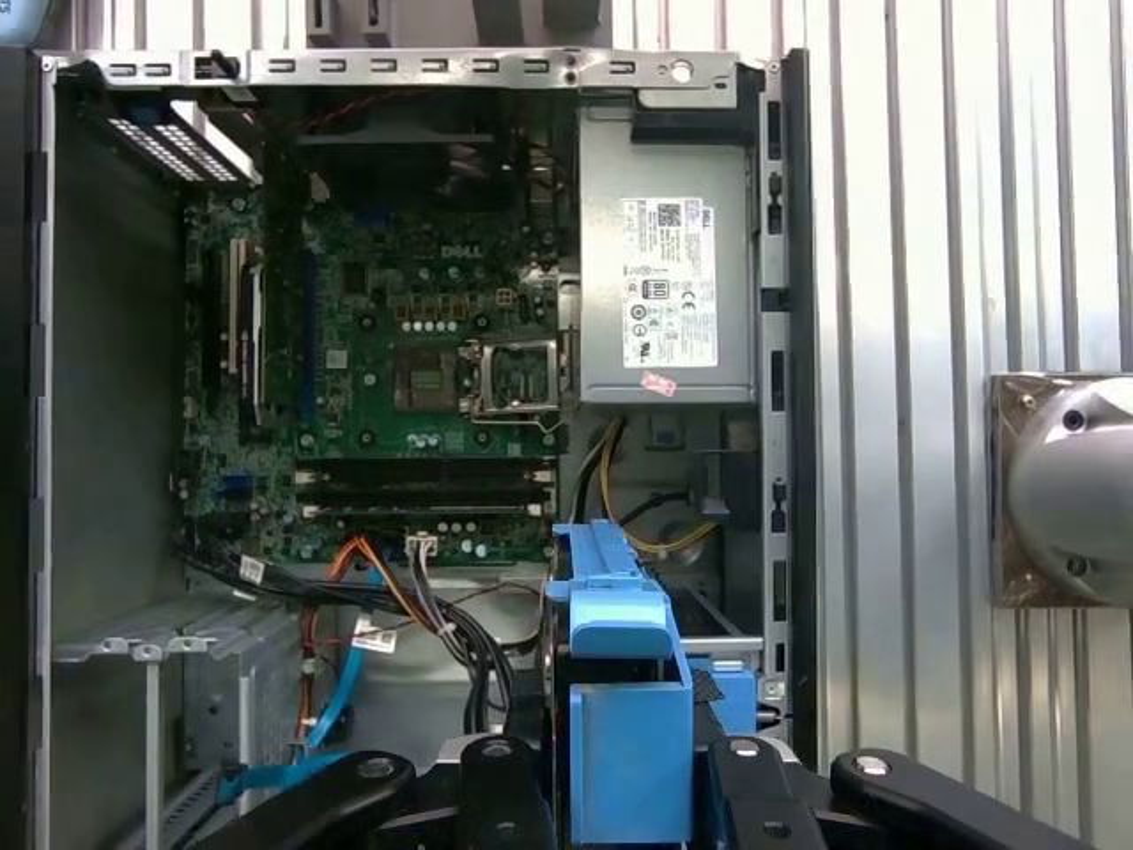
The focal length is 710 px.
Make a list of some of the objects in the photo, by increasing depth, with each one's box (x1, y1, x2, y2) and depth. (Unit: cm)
blue cable: [216, 753, 349, 806]; 27.2 cm
black cable bundle: [181, 540, 513, 733]; 39.8 cm
blue cable: [304, 568, 382, 753]; 40.1 cm
green motherboard: [175, 189, 565, 567]; 45.5 cm

